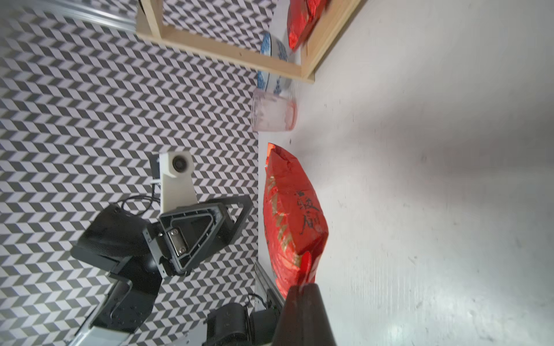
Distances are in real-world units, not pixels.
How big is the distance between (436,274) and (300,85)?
292 millimetres

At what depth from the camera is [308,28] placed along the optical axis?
265 millimetres

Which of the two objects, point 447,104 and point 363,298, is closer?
point 447,104

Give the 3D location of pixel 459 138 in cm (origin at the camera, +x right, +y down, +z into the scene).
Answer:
(10.8, -2.5, 12.3)

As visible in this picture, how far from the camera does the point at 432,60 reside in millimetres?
138

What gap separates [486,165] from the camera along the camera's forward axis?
11.1 centimetres

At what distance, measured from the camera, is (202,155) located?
662mm

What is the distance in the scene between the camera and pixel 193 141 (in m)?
0.650

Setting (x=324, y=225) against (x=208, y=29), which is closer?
(x=324, y=225)

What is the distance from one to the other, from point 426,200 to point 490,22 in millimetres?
104

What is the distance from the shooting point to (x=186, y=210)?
0.730 ft

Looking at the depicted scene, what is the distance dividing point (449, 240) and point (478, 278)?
0.074 ft

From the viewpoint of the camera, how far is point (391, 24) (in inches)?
6.64

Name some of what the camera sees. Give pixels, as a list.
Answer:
- clear pinkish cup [274, 112]

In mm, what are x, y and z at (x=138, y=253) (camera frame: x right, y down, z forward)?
(-206, 93, 264)

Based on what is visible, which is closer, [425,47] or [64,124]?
[425,47]

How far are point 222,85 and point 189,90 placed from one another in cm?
11.1

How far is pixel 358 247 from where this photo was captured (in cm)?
19.9
